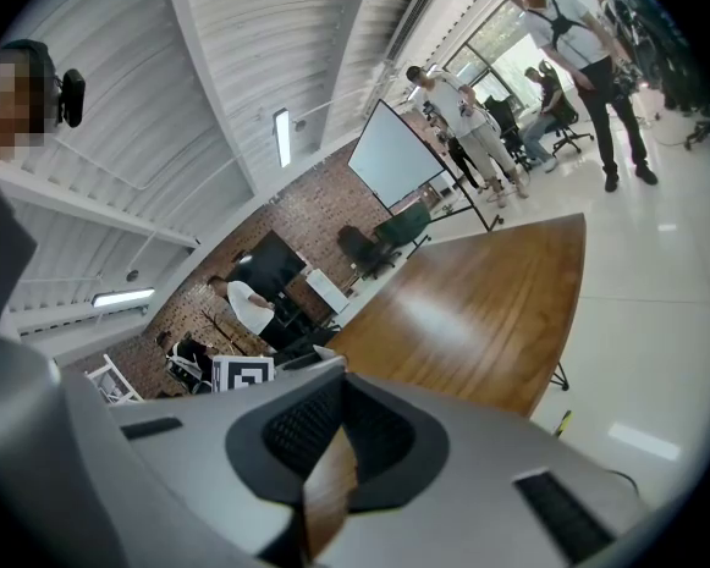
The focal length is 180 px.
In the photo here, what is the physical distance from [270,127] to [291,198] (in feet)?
4.55

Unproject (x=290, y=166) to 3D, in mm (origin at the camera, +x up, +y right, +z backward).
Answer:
(2413, -1313, -3247)

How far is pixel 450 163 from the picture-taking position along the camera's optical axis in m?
3.81

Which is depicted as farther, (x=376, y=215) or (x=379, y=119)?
(x=376, y=215)

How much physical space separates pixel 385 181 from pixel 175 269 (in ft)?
13.23

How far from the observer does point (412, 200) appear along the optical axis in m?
4.09

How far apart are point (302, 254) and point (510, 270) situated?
3.38 m

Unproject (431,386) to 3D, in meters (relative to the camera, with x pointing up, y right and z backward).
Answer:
(-0.168, 0.127, -0.275)

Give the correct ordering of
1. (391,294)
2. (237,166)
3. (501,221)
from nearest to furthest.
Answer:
1. (391,294)
2. (501,221)
3. (237,166)

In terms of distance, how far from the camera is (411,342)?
1.298 ft

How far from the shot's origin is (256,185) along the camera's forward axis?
281.4cm

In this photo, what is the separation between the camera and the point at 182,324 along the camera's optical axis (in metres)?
2.74

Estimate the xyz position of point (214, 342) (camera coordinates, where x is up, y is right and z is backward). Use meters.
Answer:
(-1.171, -2.678, -2.943)

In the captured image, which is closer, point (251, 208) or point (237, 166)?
point (237, 166)

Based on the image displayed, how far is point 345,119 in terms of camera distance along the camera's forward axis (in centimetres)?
334.5

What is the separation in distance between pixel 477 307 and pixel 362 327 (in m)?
0.36

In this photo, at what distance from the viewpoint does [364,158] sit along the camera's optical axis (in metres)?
2.06

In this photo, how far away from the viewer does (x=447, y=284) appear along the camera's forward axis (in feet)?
1.51

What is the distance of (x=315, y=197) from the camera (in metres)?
3.43

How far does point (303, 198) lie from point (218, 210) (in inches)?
65.42

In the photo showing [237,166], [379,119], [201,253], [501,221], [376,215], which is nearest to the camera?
[379,119]

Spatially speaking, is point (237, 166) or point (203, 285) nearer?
point (237, 166)

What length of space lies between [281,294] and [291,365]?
270.7 cm
